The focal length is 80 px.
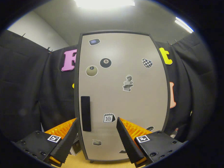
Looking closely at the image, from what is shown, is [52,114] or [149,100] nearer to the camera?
[149,100]

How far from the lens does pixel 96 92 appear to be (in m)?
0.27

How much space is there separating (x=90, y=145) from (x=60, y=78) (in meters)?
0.88

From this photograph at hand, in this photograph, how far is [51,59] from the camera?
35.80 inches

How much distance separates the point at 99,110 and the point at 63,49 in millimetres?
1181

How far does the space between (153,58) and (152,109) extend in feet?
0.78

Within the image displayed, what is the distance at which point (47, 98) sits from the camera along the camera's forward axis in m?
0.76

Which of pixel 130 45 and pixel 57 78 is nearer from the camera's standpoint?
pixel 130 45

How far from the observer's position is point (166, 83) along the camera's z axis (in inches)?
10.93

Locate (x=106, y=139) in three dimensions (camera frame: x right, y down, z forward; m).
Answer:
(-0.011, 0.247, 0.236)

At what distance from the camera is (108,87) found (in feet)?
0.89

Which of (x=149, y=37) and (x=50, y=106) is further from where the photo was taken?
(x=50, y=106)

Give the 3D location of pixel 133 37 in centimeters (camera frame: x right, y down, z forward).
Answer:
(11.7, -26.1, 32.0)

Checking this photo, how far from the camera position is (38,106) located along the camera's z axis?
0.66 metres

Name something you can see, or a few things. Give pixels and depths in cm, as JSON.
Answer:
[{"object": "closed shoe cabinet", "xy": [122, 99], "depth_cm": 26.5}]

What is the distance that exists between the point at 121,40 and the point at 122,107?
1.064 ft

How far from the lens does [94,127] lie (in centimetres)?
24.5

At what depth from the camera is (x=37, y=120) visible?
1.847ft
